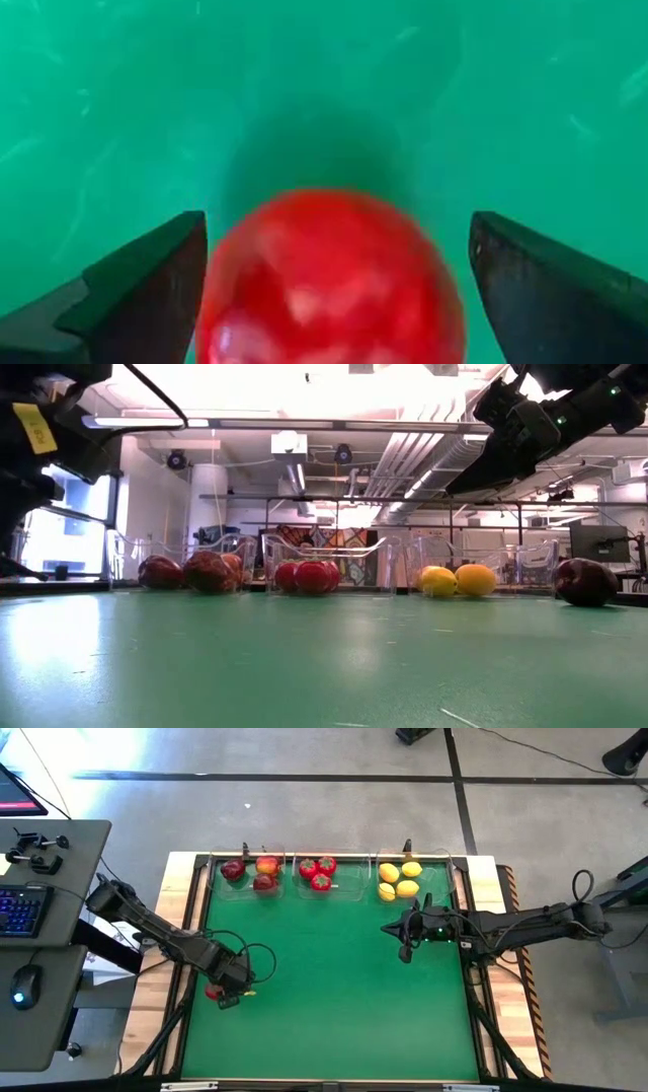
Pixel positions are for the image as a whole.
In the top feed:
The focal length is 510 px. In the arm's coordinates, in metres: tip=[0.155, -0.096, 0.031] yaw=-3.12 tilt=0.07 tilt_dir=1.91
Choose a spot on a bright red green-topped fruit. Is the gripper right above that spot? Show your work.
Bright red green-topped fruit: pixel (326, 310)
Going straight down, the gripper lands at: (336, 188)
Offset right in the image ~ -0.004 m
Offset up in the image ~ -0.017 m
Image right, in the arm's axes = (cos(yaw), sin(yaw)) = (cos(-3.12), sin(-3.12)) = (-1.000, -0.022)
Image up, in the arm's axes = (-sin(yaw), cos(yaw)) = (0.022, -1.000)
Move = offset right * image right + offset up * image up = -0.004 * (-1.000, -0.022) + (-0.017) * (0.022, -1.000) = (0.004, 0.017) m
Target = tip + move = (0.155, -0.096) + (0.004, 0.017) = (0.159, -0.079) m
Length of the move = sqrt(0.004**2 + 0.017**2) = 0.017 m
Lined up (within 0.02 m)? 0.017 < 0.02, so yes
